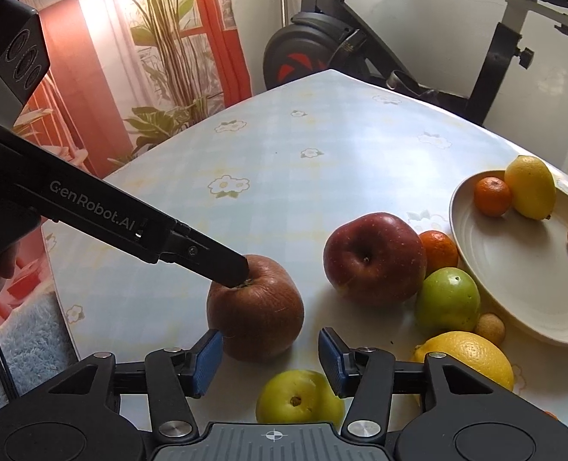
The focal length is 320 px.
nearer to lens (the point at (454, 81) / the point at (540, 186)): The point at (540, 186).
the point at (448, 148) range from camera: 0.357 m.
proximity winner the point at (259, 401) vs the point at (259, 179): The point at (259, 401).
the point at (192, 209) depth value: 0.322 m.
distance from camera to the point at (472, 212): 0.265 m.
